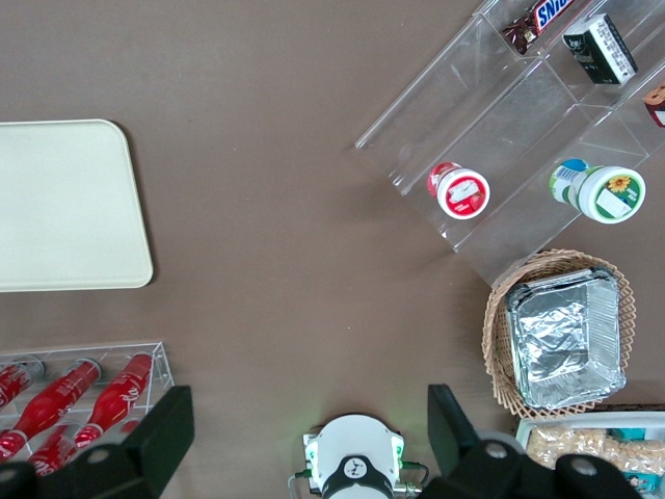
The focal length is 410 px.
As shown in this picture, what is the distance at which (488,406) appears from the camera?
2.507 ft

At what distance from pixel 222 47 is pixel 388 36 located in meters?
0.22

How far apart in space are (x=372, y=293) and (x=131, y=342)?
42.2 cm

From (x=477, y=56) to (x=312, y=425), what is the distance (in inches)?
26.42

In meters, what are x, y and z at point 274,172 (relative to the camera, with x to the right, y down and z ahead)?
(-0.096, -0.111, 0.615)

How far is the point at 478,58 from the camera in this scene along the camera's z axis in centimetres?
56.3

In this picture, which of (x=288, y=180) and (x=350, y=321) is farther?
(x=350, y=321)

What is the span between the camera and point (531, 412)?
26.45 inches

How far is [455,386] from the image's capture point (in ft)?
2.44

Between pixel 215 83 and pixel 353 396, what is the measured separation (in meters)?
0.56

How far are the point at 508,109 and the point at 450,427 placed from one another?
56.7cm

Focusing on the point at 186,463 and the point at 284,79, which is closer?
the point at 284,79

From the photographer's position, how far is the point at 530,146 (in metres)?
0.60

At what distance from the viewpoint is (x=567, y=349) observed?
62.5cm

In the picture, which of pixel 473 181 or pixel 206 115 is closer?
pixel 473 181

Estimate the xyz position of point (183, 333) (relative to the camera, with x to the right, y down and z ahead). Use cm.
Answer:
(-26.5, 14.8, 70.5)

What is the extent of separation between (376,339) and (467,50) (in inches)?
18.24

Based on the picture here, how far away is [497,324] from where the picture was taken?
661 mm

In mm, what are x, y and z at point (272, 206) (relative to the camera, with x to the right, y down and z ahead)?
(-101, -61, 631)

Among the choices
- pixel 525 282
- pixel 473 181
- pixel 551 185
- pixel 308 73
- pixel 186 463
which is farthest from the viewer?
pixel 186 463

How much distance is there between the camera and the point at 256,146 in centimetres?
60.2

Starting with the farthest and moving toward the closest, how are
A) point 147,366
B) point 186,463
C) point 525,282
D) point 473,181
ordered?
1. point 186,463
2. point 147,366
3. point 525,282
4. point 473,181

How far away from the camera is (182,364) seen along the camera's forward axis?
2.383 ft
